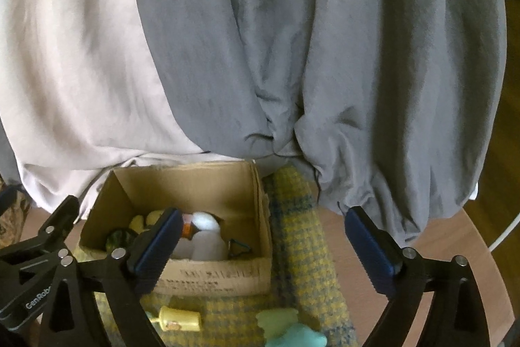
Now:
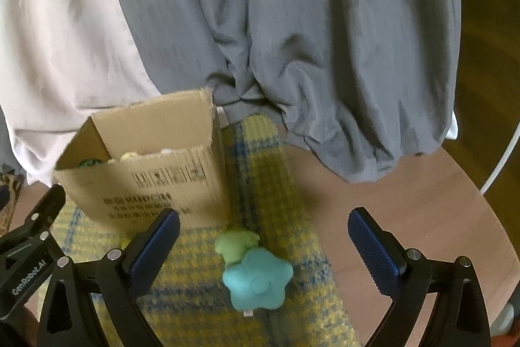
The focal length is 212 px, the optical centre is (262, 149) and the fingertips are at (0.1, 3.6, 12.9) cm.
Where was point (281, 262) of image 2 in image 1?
[317, 335]
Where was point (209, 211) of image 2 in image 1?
[252, 288]
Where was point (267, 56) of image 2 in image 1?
[318, 129]
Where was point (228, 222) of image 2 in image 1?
[266, 292]
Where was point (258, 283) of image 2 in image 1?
out of view
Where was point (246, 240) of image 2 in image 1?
[289, 317]
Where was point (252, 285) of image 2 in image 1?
out of view
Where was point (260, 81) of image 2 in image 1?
[302, 144]
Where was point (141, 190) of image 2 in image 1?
[187, 279]
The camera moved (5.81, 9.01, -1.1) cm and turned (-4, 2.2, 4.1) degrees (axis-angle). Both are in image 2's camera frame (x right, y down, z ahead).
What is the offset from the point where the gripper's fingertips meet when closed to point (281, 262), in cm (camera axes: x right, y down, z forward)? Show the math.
Same point in image 1: (317, 335)
Lens distortion: too large to triangulate
Estimated depth ≈ 21.2 cm
Right of the camera ≈ 2.1 cm
Down from the camera ≈ 12.6 cm
Offset = (right, down, depth) - fingertips = (2.1, 12.6, 21.2) - (0.1, 3.6, 12.9) = (2.0, 9.0, 8.3) cm
Between the fingers? no
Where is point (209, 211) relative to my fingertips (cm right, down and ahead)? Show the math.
Same point in image 1: (252, 288)
Lens distortion: too large to triangulate
Estimated depth ≈ 26.2 cm
Right of the camera ≈ -6.9 cm
Down from the camera ≈ 8.1 cm
Offset = (right, down, depth) - fingertips = (-6.9, 8.1, 26.2) - (0.1, 3.6, 12.9) = (-7.0, 4.5, 13.3) cm
Between the fingers? no
